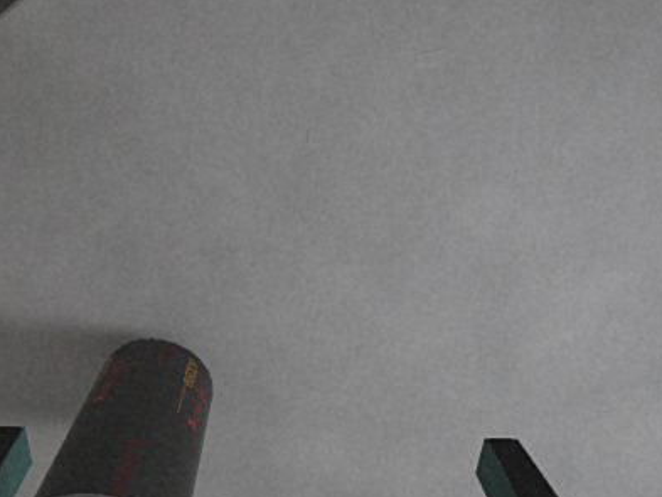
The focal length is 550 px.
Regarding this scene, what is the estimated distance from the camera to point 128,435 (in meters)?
0.223

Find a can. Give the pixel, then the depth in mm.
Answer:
(122, 482), 200 mm

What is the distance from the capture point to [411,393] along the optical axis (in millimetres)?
327

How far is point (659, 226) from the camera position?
298mm

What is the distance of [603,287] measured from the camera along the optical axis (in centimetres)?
30.9

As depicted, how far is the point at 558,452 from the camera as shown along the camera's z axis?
351mm

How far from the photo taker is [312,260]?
11.42 inches

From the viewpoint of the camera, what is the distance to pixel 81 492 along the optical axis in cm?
19.1

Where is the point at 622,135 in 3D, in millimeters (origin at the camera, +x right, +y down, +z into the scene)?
(134, -51, 279)

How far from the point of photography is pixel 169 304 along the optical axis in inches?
11.55

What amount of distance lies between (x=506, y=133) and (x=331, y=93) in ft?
0.278

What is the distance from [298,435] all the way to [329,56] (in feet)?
0.713

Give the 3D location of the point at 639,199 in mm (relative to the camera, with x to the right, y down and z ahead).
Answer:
(149, -23, 291)
